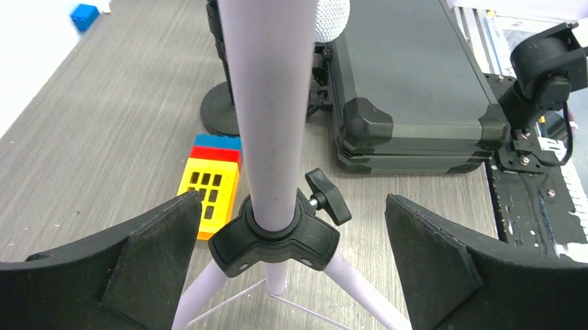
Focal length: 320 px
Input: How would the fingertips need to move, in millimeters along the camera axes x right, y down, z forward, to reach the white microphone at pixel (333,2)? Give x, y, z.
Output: (28, -129, 71)
